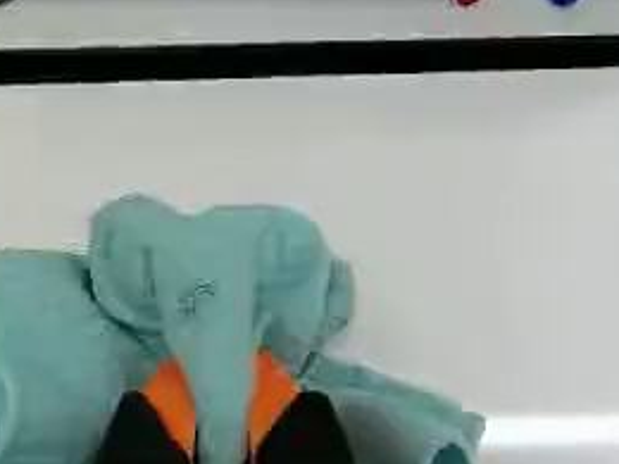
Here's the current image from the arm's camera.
Please give distance of the spot at 27,153 from the towel at 17,405. I need it in inches. No need to be exact.
Answer: 6 in
The spot at 148,236: less than 4 in from camera? (Y/N)
Answer: N
Please report the distance between the lens and the towel at 17,405. I need it in inches. No need to be exact.
Answer: 6 in
Find the distance between the spot at 158,86 and the camera. I need it in inches. No need to be exact.
Answer: 12 in
